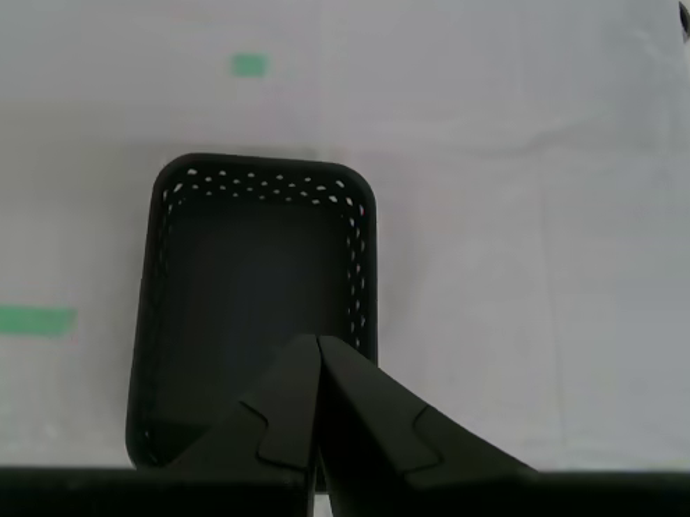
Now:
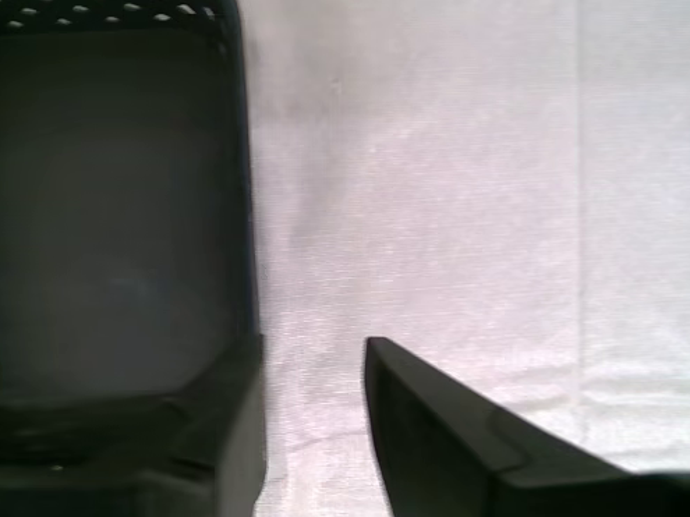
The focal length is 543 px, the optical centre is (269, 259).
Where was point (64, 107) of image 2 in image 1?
[251, 241]
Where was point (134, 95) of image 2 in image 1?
[292, 238]
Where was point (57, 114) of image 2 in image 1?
[247, 245]
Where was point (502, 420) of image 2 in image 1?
on the gripper
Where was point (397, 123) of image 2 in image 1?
[444, 267]
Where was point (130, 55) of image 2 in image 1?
[292, 216]
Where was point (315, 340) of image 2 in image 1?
hidden
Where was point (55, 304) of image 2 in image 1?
[231, 357]
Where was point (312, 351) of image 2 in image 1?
hidden
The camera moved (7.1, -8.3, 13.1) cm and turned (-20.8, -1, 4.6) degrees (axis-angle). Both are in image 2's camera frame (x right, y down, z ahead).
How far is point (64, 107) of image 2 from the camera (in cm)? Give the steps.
Same point in image 1: (251, 241)
Lens distortion: small
With the camera's turn undone = (251, 241) rotated by (20.8, 1, -4.6) degrees = (250, 33)
Parallax in x = 250 − 64 = 186 px
Pixels from centre = 250 − 269 = -19 px
Depth = (focal length × move right − pixels from centre × move ahead) ÷ parallax = (543 × 7.1 − (-19) × 13.1) ÷ 186 = (3855.3 − (-248.9)) ÷ 186 = 4104.2 ÷ 186 = 22.1 cm
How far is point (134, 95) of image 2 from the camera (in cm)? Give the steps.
Same point in image 1: (292, 238)
Lens distortion: small
With the camera's turn undone = (292, 238) rotated by (20.8, 1, -4.6) degrees = (294, 26)
Parallax in x = 294 − 134 = 160 px
Pixels from centre = 294 − 269 = 25 px
Depth = (focal length × move right − pixels from centre × move ahead) ÷ parallax = (543 × 7.1 − 25 × 13.1) ÷ 160 = (3855.3 − 327.5) ÷ 160 = 3527.8 ÷ 160 = 22.0 cm
